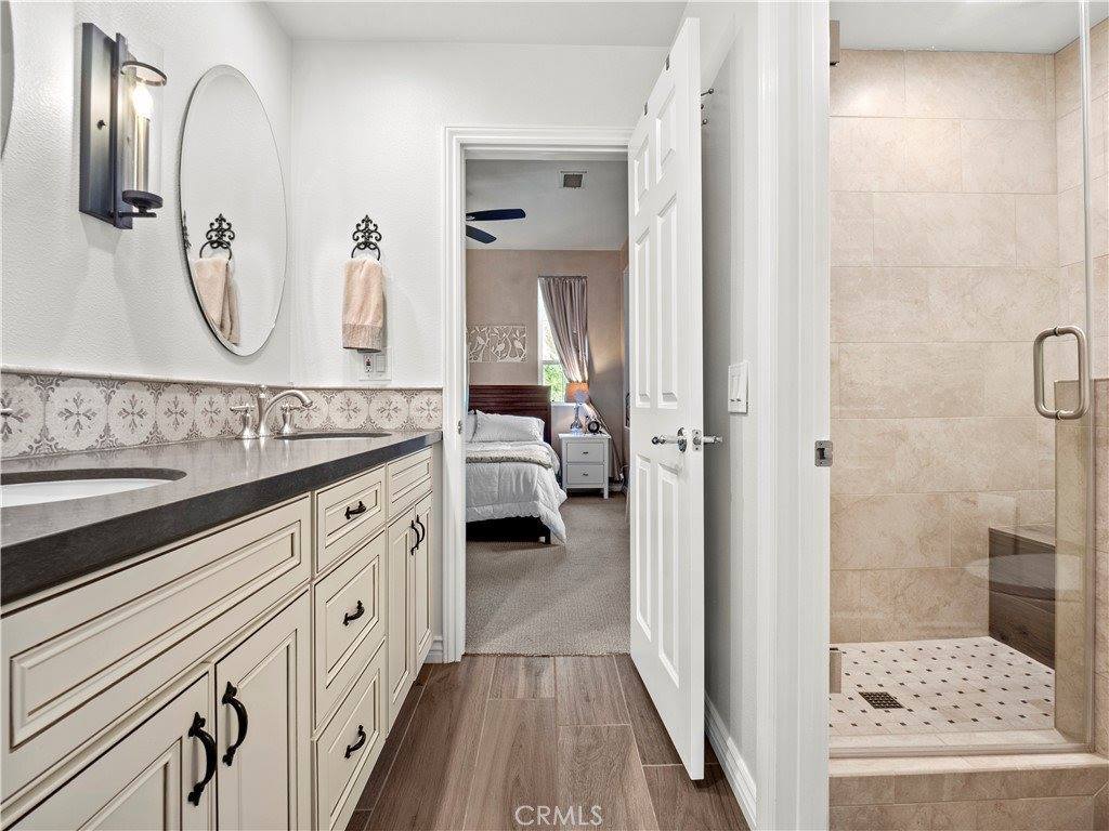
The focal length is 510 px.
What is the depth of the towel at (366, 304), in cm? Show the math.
Edge pixels: (366, 257), (362, 351)
Real size ≈ 35.6 cm
Size in the image = √((366 − 362)² + (351 − 257)²) = 94 px
Distance from the camera = focal length × real size / size in the image = 510 × 35.6 / 94 = 193.1 cm
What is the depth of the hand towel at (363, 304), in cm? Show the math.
Edge pixels: (364, 257), (363, 351)
Real size ≈ 35.4 cm
Size in the image = √((364 − 363)² + (351 − 257)²) = 94 px
Distance from the camera = focal length × real size / size in the image = 510 × 35.4 / 94 = 192.1 cm
